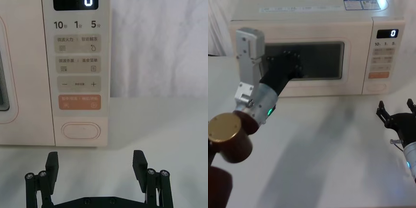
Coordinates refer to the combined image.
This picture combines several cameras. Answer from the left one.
Guess the length of the oval button seen at 80,130. Use millimeters.
57
Range to the oval button seen at 80,130 in millimeters?
280
